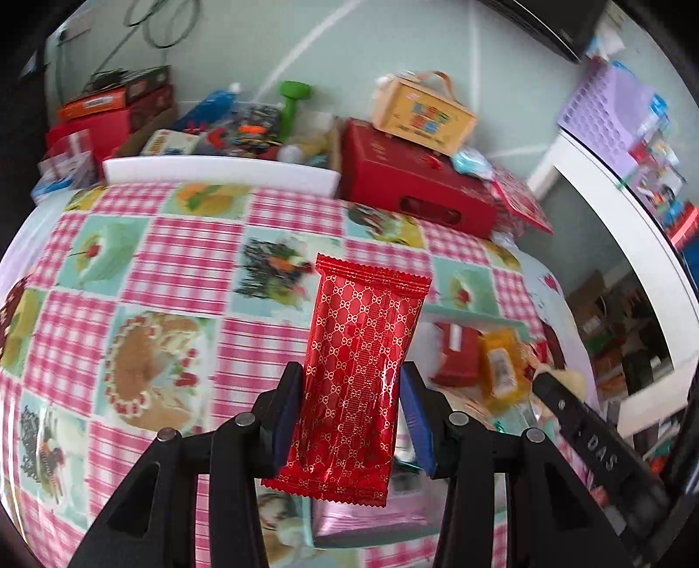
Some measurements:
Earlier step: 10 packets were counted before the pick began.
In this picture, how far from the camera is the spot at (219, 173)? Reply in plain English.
Its depth is about 13.0 inches.

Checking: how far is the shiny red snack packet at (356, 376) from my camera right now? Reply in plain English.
Its depth is about 4.3 inches.

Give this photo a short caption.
A robot gripper holds a shiny wrapped packet over a cluttered table.

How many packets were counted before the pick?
10 packets were counted before the pick began.

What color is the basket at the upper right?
The basket at the upper right is purple.

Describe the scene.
A black gripper holds a shiny patterned packet above a table with a checked, fruit-printed cloth. A tray of wrapped items sits beneath it on the right. Boxes and assorted clutter line the back of the table against a pale wall.

